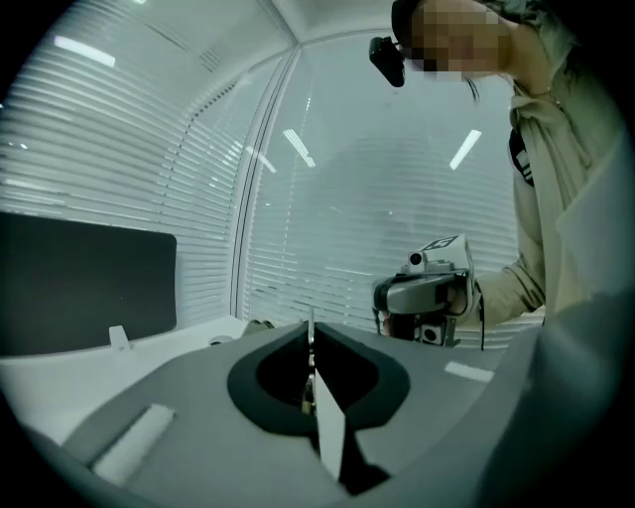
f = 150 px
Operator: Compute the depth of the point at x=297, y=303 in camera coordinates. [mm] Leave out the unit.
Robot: 444
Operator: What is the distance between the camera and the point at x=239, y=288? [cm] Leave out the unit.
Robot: 50
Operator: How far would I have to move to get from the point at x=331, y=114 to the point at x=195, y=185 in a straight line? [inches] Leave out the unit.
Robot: 20
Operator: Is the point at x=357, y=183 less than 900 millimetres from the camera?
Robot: yes
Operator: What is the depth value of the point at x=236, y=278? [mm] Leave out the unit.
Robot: 498
